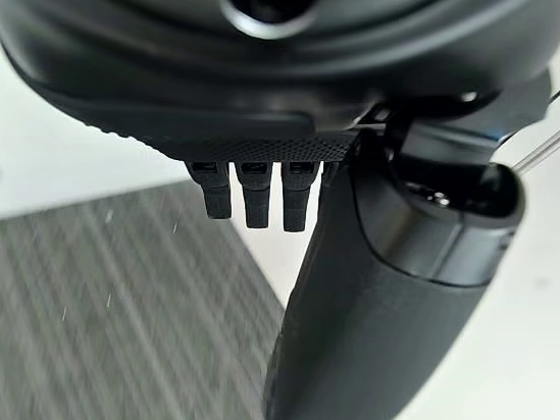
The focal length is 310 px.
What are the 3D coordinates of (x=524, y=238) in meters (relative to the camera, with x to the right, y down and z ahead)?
(0.198, 0.023, 0.247)

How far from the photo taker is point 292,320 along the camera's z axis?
77 mm

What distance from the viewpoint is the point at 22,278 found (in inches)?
19.87

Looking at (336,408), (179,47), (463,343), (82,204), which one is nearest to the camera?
(179,47)

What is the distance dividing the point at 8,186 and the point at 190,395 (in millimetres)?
441

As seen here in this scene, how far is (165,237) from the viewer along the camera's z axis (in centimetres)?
62.6

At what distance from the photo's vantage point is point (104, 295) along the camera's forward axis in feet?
1.741

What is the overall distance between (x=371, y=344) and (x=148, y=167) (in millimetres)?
659

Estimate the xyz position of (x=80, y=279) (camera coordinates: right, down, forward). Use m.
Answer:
(-0.345, 0.120, 0.531)

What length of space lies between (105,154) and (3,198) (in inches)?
6.58

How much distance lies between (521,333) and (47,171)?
0.669 meters

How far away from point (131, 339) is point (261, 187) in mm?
495

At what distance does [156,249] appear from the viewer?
0.606 m

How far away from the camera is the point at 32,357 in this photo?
45.3 cm

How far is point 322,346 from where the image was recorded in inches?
2.70

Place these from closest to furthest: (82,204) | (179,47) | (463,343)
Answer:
1. (179,47)
2. (463,343)
3. (82,204)

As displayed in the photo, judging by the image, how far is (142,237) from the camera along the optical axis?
23.99 inches

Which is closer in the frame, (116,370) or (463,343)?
(463,343)

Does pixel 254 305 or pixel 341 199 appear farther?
pixel 254 305

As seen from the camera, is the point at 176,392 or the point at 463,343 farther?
the point at 176,392

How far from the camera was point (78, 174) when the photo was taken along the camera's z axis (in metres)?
0.552

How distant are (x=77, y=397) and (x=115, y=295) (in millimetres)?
155

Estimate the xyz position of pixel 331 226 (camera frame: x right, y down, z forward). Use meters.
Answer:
(0.010, 0.003, 0.063)
